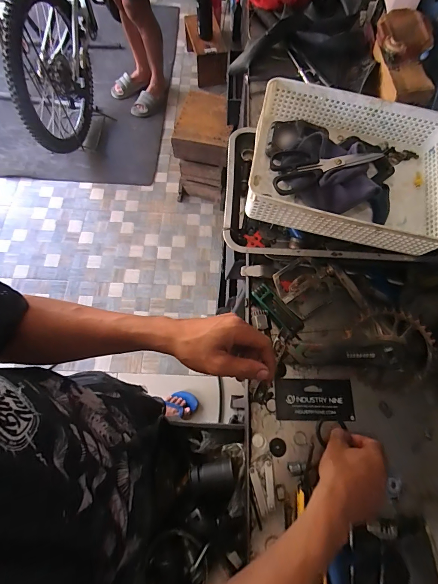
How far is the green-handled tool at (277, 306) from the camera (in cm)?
57.4
